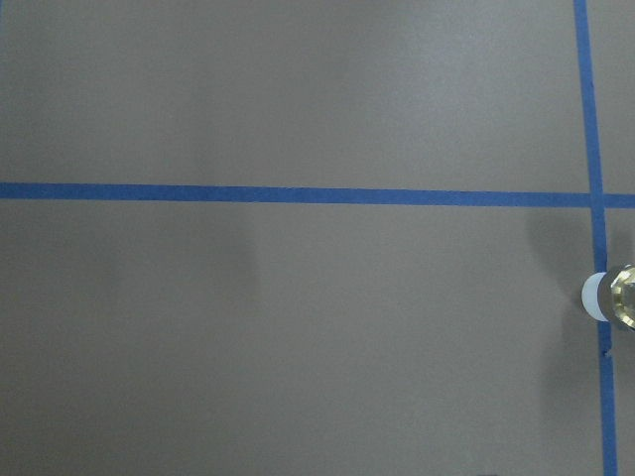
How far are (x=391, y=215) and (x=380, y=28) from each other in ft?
0.428

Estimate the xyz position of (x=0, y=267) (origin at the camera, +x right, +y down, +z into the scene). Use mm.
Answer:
(-194, 17, 281)

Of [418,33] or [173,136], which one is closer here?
[173,136]

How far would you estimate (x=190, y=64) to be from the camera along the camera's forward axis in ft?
0.993

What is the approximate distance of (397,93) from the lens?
314mm

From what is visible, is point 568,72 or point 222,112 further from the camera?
point 568,72

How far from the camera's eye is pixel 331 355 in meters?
0.294

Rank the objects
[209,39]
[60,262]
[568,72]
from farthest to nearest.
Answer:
1. [568,72]
2. [209,39]
3. [60,262]

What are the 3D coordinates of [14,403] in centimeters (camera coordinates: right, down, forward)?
(-18.2, 9.8, 27.5)

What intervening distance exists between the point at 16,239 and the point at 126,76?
12.3 centimetres

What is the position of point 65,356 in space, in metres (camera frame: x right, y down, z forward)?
(-0.153, 0.071, 0.280)

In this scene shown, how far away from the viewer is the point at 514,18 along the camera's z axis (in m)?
0.327

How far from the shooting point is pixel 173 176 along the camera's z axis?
29.5 centimetres

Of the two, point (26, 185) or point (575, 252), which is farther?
point (575, 252)

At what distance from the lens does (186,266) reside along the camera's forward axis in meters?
0.291

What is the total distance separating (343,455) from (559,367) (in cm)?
15.4

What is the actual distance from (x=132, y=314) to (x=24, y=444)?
98 mm

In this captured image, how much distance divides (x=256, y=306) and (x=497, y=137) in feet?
0.657

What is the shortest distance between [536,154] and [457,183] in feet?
0.200

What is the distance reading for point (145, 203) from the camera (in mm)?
292

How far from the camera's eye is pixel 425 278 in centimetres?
30.4

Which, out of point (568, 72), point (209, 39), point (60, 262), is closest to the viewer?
point (60, 262)

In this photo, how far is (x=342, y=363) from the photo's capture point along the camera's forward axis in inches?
11.59
